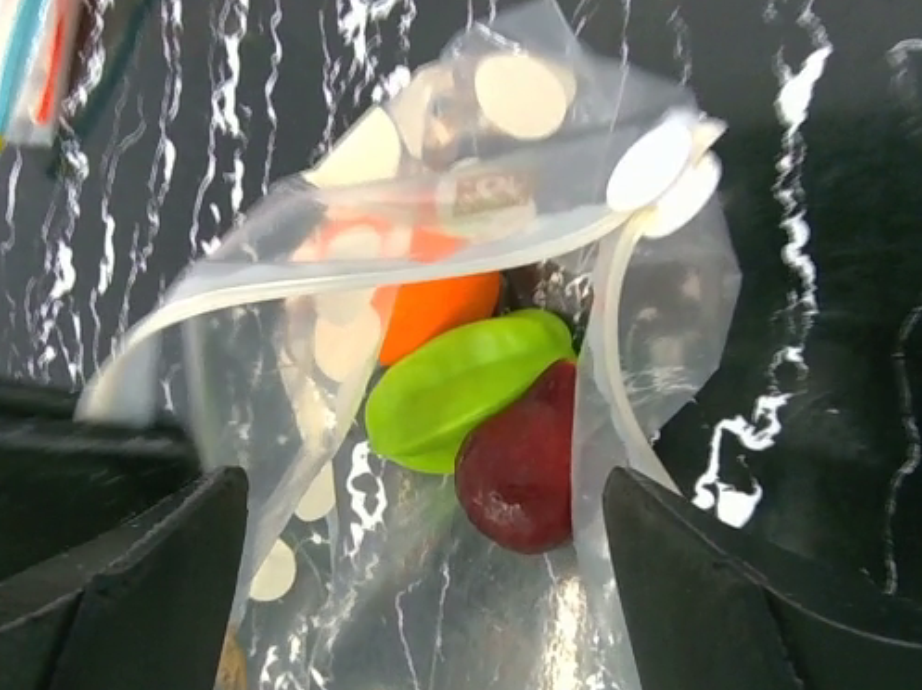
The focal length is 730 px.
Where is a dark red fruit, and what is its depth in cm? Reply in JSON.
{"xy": [512, 459], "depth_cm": 24.3}
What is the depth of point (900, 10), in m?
0.250
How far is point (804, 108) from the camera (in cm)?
26.5
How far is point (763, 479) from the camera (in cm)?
26.5
